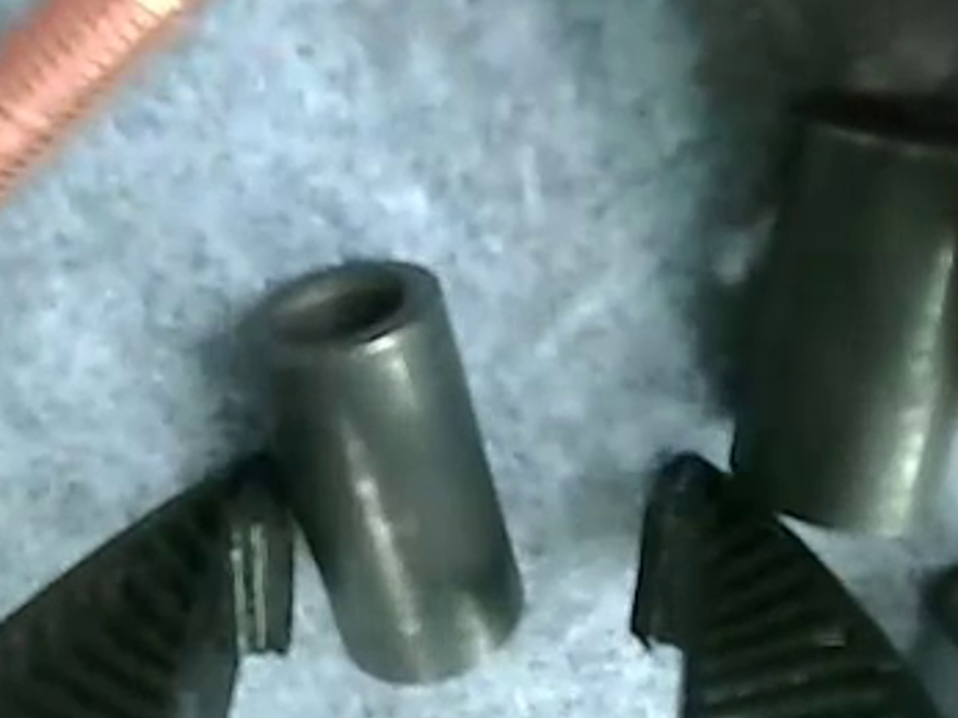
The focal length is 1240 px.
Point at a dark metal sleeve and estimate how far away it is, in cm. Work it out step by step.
Location: (390, 468)
Opposite edges: (328, 269), (439, 680)
Size in the image = sqrt((439 - 328)^2 + (680 - 269)^2) = 426 px
Physical size: about 3.7 cm
Depth = focal length * physical size / size in the image = 1240 * 3.7 / 426 = 10.8 cm
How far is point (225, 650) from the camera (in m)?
0.104
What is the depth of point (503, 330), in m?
0.114
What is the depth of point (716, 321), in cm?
11.4
